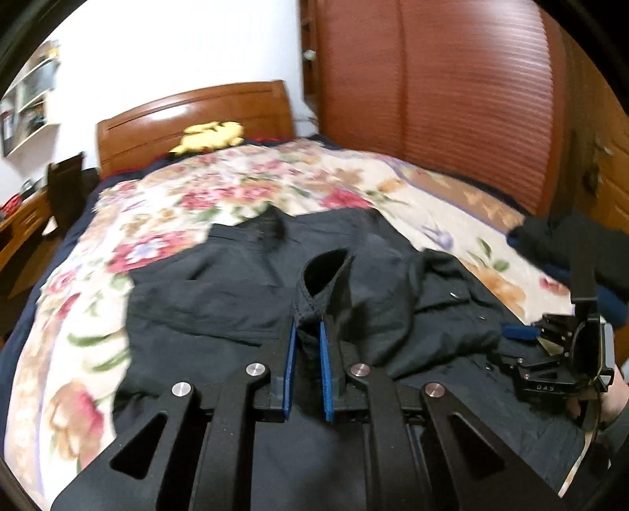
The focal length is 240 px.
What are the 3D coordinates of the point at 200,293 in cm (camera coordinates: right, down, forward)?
(-14.6, 3.8, 30.2)

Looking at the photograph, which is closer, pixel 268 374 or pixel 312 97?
pixel 268 374

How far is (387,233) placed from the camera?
43.3 cm

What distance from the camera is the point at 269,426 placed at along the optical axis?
7.35 inches

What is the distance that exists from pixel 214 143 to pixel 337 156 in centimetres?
78.9

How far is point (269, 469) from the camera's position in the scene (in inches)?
5.92

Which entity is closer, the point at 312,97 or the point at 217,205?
the point at 217,205

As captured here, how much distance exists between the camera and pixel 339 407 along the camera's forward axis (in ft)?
0.21

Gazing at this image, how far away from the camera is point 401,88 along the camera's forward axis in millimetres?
775

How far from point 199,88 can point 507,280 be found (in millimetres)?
1852

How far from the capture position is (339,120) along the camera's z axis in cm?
124.7

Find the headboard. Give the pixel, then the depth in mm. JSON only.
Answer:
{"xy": [196, 114], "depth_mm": 1243}

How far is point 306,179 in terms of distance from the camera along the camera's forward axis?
2.576 feet

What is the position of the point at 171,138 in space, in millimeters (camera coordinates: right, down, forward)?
(-886, -818, 1226)

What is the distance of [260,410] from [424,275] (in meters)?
0.32

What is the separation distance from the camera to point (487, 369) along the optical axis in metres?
0.20

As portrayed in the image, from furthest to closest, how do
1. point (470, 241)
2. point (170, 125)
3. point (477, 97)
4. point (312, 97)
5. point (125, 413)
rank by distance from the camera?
point (312, 97) → point (170, 125) → point (477, 97) → point (470, 241) → point (125, 413)

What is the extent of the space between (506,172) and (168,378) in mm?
946
